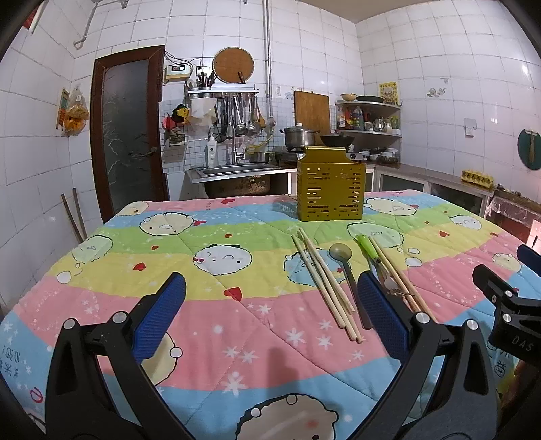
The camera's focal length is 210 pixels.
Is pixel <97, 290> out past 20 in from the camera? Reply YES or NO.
NO.
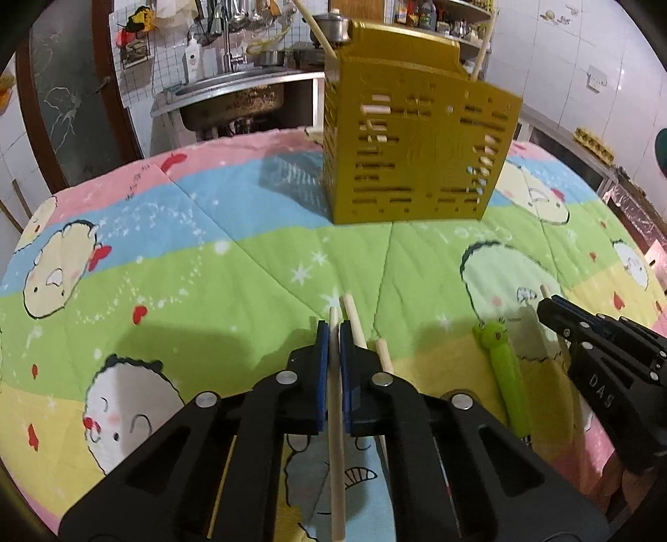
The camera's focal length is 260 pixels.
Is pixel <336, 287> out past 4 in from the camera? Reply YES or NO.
YES.
